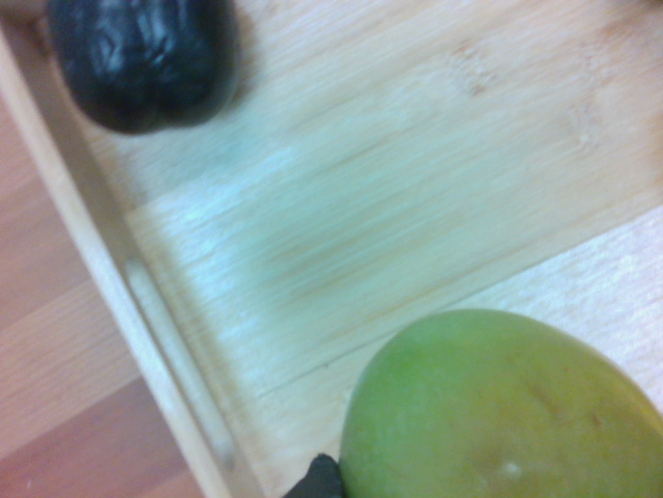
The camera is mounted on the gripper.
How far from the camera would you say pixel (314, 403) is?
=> 23.7 centimetres
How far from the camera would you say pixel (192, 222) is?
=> 22.9 centimetres
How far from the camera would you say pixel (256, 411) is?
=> 23.7 centimetres
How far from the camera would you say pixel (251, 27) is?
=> 22.1 centimetres
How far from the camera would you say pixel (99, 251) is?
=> 20.1 centimetres
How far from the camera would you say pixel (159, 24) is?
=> 17.9 centimetres
